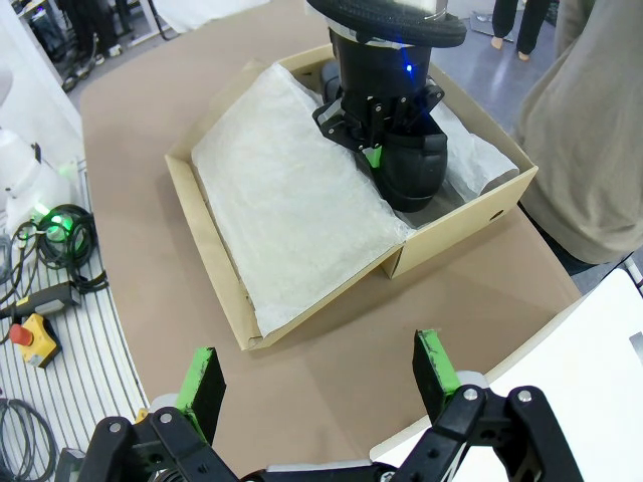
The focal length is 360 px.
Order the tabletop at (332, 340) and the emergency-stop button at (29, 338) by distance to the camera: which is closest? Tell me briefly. The tabletop, I think.
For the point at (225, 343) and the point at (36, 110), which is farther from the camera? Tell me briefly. It would be the point at (36, 110).
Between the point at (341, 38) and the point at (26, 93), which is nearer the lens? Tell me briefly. Should be the point at (341, 38).
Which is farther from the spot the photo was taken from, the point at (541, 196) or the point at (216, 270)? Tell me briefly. It would be the point at (541, 196).
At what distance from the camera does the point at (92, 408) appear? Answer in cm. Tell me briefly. It's roughly 52.4 centimetres from the lens.
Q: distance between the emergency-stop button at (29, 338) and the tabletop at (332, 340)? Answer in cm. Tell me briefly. I get 57.6 centimetres.
